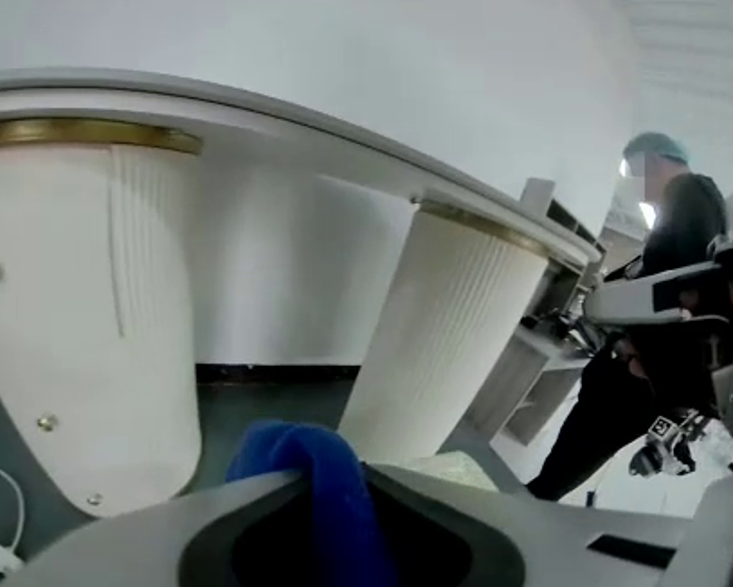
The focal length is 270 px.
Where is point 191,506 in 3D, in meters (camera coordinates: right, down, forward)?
(-0.052, 0.063, 0.057)

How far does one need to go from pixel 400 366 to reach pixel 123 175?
55.8 cm

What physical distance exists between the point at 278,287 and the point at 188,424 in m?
0.480

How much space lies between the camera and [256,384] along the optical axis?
935 mm

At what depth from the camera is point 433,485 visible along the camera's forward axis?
8.1cm

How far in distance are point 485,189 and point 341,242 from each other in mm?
594

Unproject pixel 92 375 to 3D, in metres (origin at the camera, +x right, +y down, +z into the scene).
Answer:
(-0.360, 0.098, 0.247)

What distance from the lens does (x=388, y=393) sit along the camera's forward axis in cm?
59.3

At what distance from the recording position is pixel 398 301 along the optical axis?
0.569 meters

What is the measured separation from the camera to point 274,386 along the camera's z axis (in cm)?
96.0

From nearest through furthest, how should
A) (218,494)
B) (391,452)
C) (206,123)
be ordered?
(218,494) < (206,123) < (391,452)

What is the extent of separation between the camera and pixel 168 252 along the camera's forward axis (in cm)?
31.9

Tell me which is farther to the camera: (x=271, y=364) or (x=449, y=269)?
(x=271, y=364)

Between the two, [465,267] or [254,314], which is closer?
[465,267]

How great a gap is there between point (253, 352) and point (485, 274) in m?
0.777

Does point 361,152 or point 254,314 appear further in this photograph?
point 254,314

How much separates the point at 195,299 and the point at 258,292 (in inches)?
7.69

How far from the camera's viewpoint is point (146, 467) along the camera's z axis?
1.177ft

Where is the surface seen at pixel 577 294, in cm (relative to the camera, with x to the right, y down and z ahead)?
(135.6, -2.7, 154.6)

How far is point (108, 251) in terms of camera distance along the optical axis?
230 millimetres

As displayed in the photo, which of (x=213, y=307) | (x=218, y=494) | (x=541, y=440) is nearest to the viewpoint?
(x=218, y=494)

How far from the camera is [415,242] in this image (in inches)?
21.28

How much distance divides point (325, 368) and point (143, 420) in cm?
76.0
